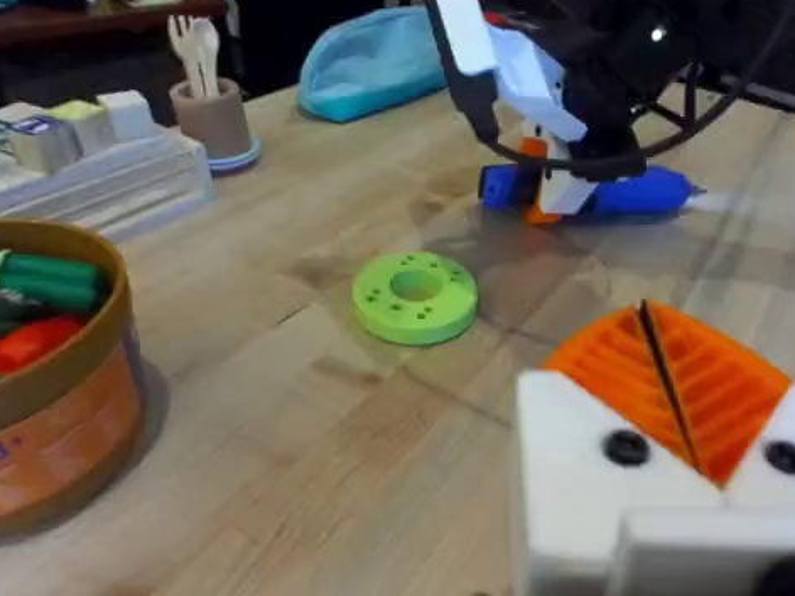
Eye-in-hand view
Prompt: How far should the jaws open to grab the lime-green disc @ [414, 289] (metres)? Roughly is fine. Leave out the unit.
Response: 0.08

